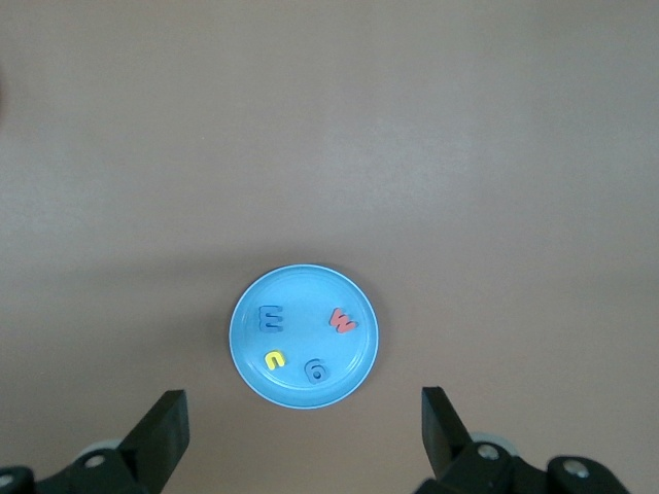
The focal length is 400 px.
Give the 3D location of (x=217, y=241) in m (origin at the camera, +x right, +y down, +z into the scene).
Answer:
(-0.153, -0.010, 0.537)

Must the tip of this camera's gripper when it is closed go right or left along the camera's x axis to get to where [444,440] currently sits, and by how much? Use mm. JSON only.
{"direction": "right", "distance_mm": 44}

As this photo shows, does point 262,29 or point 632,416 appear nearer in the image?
point 262,29

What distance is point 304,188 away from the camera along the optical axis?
1.744 feet

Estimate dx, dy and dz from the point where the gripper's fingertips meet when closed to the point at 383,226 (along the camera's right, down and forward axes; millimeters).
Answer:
(80, -89, 374)

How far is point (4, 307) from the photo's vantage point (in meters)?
0.541

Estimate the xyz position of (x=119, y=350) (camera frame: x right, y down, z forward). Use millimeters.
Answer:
(-294, 141, 549)

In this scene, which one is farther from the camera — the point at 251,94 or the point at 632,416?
the point at 632,416

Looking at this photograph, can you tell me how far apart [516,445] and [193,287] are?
512 millimetres

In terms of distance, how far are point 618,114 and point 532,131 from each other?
11.7cm

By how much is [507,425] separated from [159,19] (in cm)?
72.9

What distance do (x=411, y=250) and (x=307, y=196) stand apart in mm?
158

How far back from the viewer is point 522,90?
0.523 metres

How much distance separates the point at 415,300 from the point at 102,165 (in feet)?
1.501

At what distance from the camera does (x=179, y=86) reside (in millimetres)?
517

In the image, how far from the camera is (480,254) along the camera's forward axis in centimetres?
54.4

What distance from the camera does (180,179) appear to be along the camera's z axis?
0.528 m

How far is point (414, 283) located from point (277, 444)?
300 mm

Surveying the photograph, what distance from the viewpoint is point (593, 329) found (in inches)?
21.88

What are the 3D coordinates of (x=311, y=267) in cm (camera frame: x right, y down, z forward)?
(-2.6, 2.4, 51.6)

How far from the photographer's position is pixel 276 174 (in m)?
0.529

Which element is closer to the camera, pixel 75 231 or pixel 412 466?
pixel 75 231

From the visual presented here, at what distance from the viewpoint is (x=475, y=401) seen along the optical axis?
564 mm

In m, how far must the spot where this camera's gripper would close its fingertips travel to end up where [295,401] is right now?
0.407

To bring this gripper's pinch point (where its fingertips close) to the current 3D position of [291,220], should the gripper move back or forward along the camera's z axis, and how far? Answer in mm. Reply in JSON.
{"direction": "forward", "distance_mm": 371}
